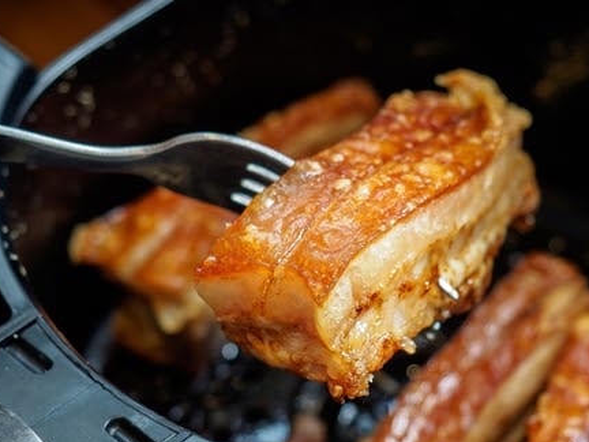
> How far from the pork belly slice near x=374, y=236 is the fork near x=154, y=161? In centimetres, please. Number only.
6.8
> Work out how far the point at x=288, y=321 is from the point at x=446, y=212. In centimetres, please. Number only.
5.6
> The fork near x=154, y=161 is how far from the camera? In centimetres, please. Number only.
46.3
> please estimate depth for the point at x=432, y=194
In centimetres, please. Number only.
45.0
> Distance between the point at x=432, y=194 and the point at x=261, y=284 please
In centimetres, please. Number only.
5.4
